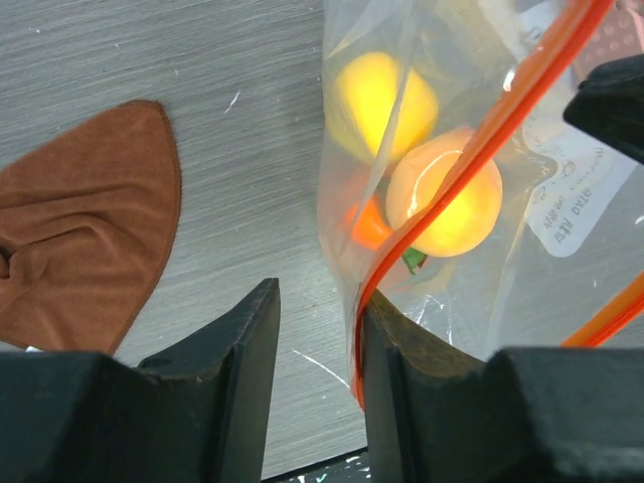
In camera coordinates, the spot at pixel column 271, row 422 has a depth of 40.5 cm.
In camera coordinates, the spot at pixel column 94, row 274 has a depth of 36.5 cm.
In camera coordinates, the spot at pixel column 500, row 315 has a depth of 41.9 cm.
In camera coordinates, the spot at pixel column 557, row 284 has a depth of 42.0 cm.
